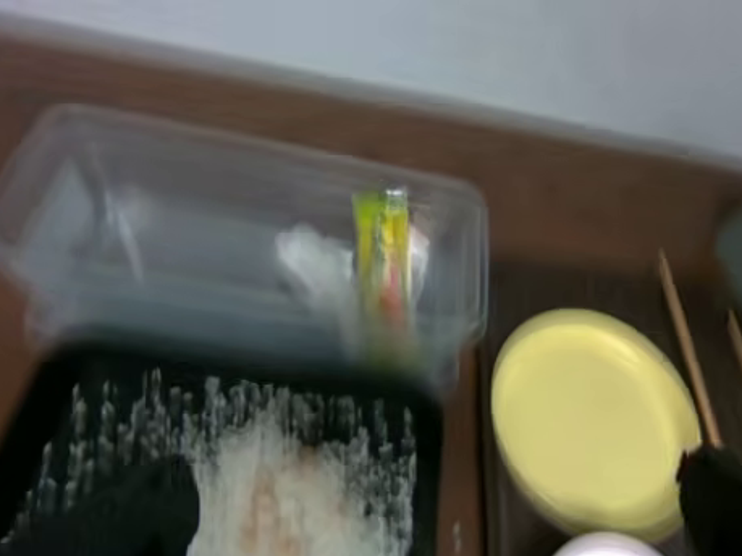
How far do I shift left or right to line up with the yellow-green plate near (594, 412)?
13.6 centimetres to the right
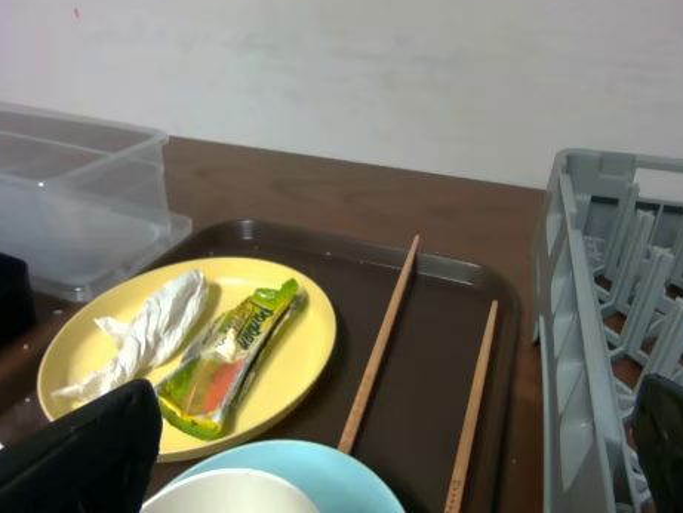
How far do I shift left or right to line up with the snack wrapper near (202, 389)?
11.4 centimetres to the left
